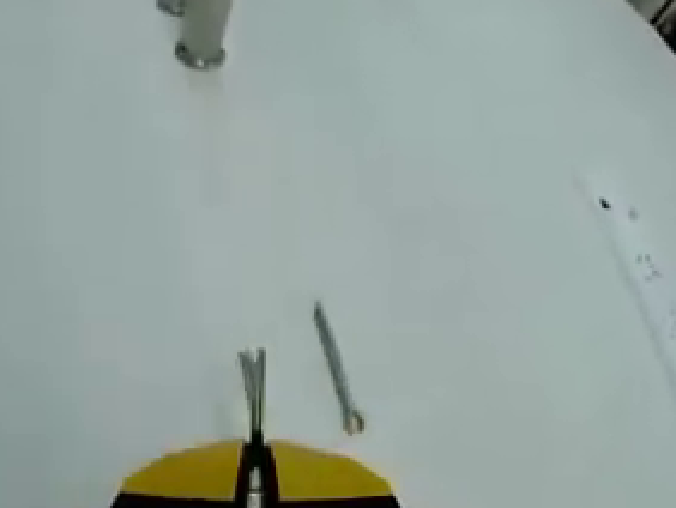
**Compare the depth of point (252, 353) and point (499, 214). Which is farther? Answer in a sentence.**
Point (499, 214) is further.

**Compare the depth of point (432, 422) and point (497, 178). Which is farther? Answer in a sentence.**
Point (497, 178) is further.

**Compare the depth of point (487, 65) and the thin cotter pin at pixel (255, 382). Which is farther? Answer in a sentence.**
Point (487, 65) is further.

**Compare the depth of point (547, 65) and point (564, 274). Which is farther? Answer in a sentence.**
Point (547, 65) is further.

